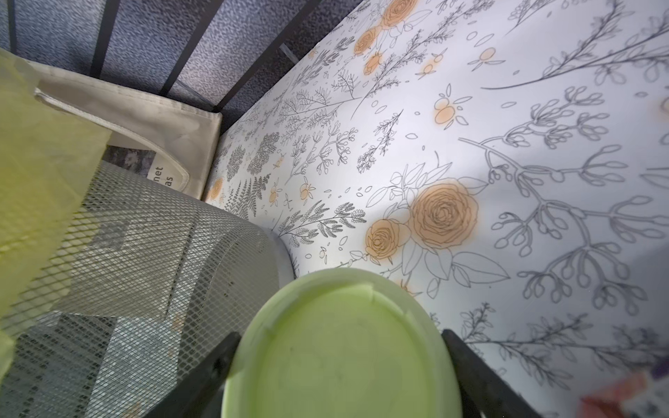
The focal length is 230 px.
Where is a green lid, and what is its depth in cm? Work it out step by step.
Location: (342, 351)
Endpoints: (240, 343), (443, 343)
Apparent size = 443 - 240 = 203 px
True size: about 7.0 cm
Distance from the camera = focal length * true size / apparent size = 230 * 7.0 / 203 = 7.9 cm
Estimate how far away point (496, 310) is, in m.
0.11
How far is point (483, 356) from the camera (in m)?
0.11
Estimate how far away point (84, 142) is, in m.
0.13
